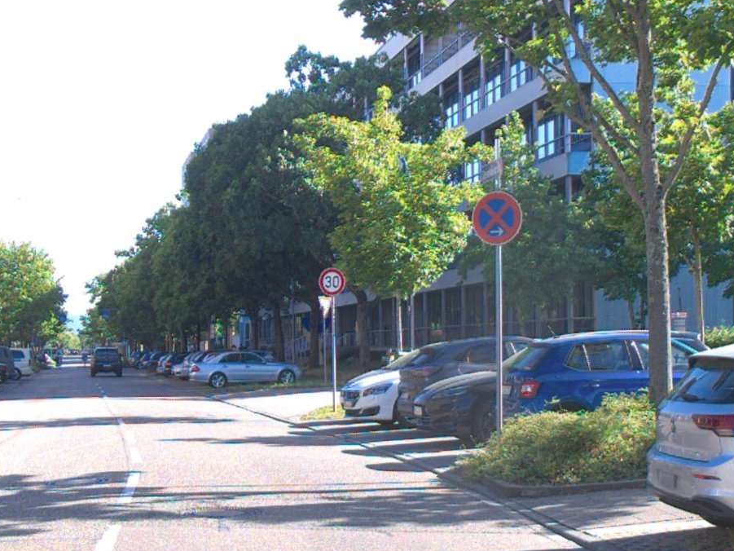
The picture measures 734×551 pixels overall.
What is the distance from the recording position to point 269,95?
2226 inches

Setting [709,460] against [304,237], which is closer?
[709,460]

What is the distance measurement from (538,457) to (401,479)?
1.82 meters

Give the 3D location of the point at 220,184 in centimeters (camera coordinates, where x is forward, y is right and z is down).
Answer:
(4977, -554, -326)

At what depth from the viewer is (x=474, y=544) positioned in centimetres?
1035

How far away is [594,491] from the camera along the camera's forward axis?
13.1 meters

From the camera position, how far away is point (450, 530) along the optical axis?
11170 millimetres

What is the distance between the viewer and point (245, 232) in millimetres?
48601

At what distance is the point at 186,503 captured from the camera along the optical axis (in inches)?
496

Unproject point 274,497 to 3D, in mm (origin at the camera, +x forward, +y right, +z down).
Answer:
(13299, -944, 2154)

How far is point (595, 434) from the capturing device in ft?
46.2

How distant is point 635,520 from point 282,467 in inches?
251

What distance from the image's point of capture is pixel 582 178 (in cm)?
4710

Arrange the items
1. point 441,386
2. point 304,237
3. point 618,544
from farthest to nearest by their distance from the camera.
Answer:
point 304,237 → point 441,386 → point 618,544

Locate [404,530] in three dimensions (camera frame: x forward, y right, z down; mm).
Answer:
(11152, 319, 2066)

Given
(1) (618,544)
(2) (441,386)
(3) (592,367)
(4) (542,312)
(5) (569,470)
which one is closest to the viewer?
(1) (618,544)

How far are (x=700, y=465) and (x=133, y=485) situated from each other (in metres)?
6.97

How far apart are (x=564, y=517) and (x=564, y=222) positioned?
36.8 meters

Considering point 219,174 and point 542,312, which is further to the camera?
point 542,312

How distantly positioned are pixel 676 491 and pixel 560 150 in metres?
48.9

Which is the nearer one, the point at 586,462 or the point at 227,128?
the point at 586,462

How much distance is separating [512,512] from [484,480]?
2202mm

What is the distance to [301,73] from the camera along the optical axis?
183 ft
